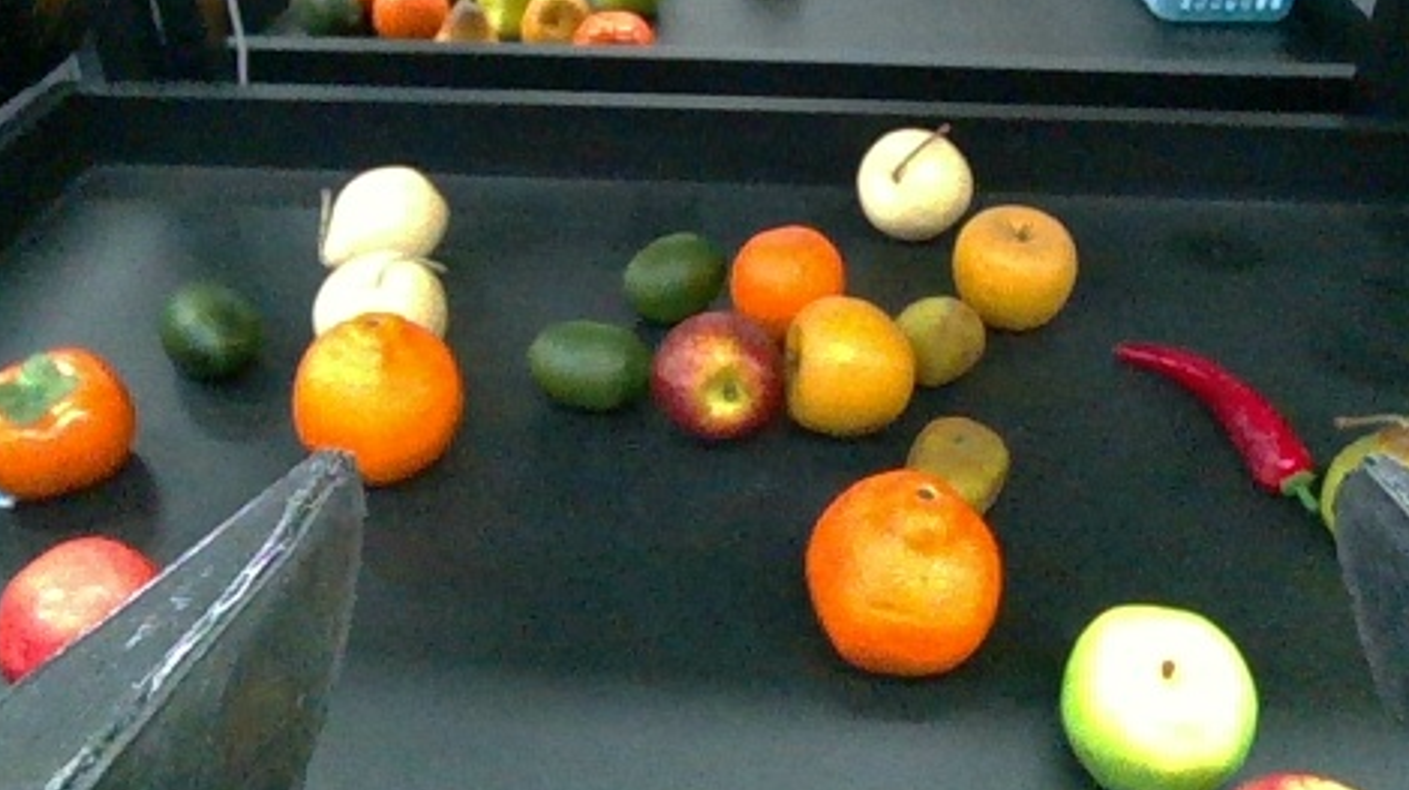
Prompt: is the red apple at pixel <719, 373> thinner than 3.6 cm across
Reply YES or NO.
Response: NO

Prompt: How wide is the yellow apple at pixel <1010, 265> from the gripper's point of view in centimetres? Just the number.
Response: 8.5

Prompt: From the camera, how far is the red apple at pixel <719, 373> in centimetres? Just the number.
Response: 71.6

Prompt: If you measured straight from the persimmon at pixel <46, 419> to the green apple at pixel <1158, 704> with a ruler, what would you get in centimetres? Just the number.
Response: 60.3

